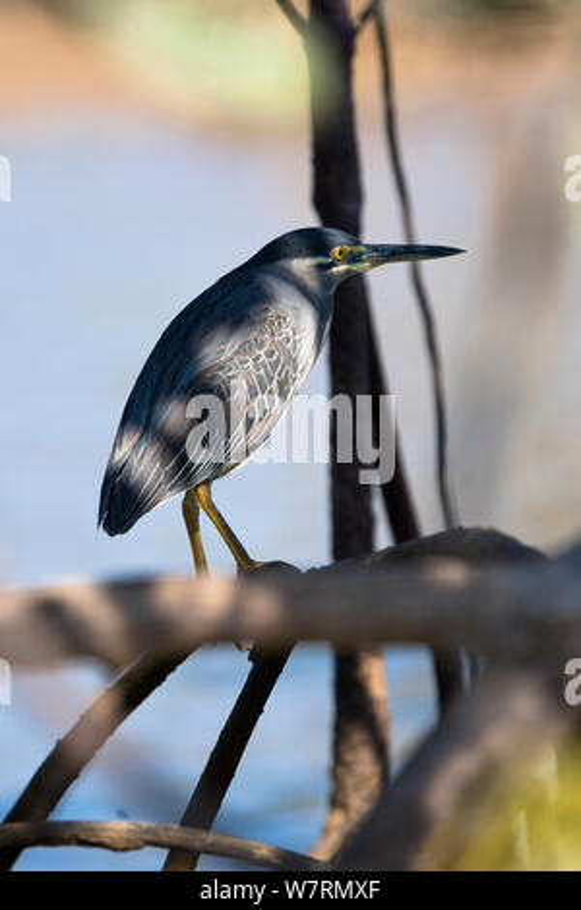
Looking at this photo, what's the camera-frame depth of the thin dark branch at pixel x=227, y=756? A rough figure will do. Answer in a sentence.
I'd say 1143 millimetres.
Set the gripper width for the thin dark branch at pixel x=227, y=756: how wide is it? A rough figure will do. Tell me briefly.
Best guess: 18 millimetres.
